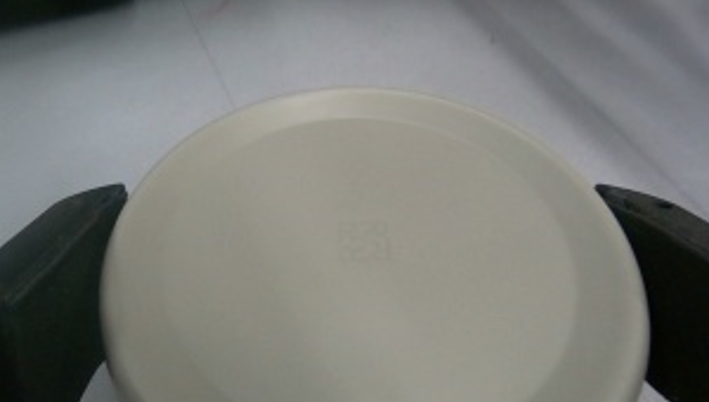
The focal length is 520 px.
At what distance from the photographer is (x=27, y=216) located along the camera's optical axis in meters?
0.125

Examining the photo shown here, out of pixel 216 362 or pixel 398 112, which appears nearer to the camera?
pixel 216 362

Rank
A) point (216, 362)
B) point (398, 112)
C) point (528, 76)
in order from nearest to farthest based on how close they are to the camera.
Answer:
point (216, 362), point (398, 112), point (528, 76)

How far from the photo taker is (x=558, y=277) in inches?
2.92

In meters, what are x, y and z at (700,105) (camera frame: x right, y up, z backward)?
(0.097, 0.027, -0.153)

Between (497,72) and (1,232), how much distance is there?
0.144 m

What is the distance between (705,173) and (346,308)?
0.117 metres

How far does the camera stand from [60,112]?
0.469 ft

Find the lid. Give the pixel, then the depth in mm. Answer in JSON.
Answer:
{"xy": [376, 287], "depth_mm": 71}

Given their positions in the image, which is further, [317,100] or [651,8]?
[651,8]

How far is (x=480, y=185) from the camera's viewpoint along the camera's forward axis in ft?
0.273

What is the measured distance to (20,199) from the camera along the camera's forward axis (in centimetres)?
12.7

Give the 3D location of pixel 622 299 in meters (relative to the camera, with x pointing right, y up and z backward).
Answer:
(0.035, -0.013, -0.072)

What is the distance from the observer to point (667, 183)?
138mm

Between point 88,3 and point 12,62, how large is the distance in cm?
3.4

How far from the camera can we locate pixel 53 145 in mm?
136

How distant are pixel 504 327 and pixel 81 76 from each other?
0.143 m

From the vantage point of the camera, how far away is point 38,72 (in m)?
0.151
